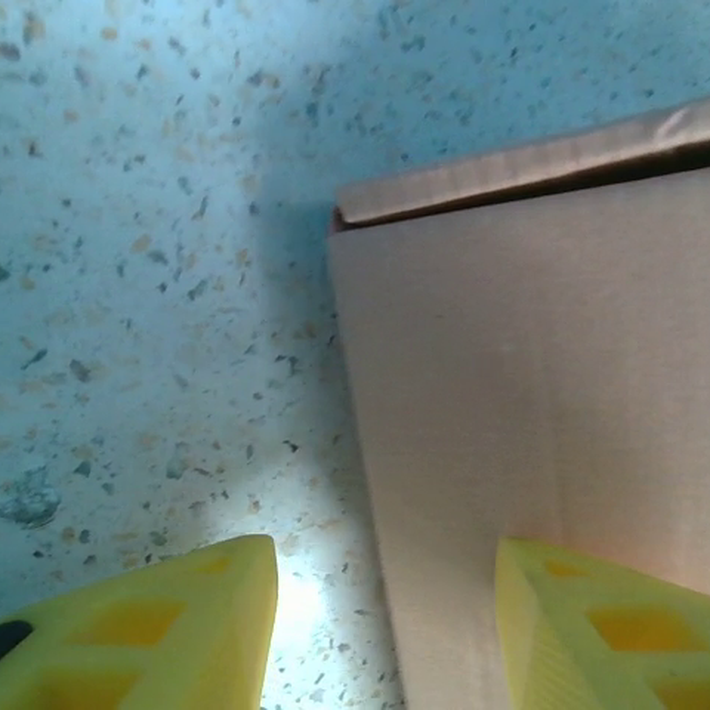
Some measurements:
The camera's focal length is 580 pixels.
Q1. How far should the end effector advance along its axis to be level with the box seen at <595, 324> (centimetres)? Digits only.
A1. 0.7

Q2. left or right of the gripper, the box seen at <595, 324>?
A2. right

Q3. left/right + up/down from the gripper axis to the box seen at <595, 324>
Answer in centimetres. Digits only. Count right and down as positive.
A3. [2.9, -4.0]

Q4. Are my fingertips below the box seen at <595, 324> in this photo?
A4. yes

